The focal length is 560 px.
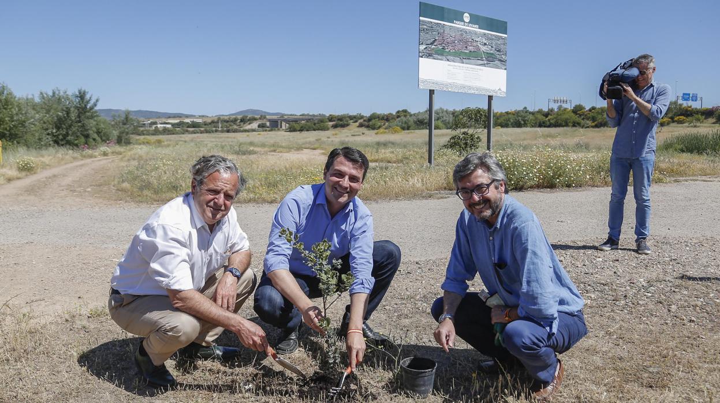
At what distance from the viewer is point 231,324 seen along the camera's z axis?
3.18 meters

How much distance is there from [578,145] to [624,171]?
75.7ft

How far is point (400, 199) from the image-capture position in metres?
11.1

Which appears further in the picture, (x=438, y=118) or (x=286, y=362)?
(x=438, y=118)

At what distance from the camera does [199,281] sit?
3535mm

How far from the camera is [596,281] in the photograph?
5352 millimetres

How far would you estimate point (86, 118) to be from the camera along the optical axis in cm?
3950

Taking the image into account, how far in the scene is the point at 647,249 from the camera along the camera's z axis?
6.23m

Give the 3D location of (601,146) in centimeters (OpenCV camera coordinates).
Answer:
(1381, -312, 3212)

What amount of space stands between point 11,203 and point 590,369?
485 inches

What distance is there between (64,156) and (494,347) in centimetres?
2901

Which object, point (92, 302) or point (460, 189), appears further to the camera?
point (92, 302)

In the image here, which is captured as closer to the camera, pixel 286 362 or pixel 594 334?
pixel 286 362

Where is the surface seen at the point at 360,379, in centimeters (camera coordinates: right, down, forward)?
(0, 113, 358)

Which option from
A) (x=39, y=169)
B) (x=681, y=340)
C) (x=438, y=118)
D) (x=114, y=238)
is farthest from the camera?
(x=438, y=118)

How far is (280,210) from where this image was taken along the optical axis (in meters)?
3.70

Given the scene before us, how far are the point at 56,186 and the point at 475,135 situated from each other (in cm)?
1280

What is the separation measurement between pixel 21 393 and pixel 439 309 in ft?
8.51

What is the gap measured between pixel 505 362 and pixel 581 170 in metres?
10.2

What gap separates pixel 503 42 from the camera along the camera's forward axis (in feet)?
52.4

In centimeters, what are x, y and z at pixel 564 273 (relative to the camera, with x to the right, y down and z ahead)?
(119, 42, 326)

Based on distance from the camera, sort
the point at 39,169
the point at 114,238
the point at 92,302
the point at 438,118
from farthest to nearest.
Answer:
the point at 438,118 → the point at 39,169 → the point at 114,238 → the point at 92,302

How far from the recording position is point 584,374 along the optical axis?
350cm
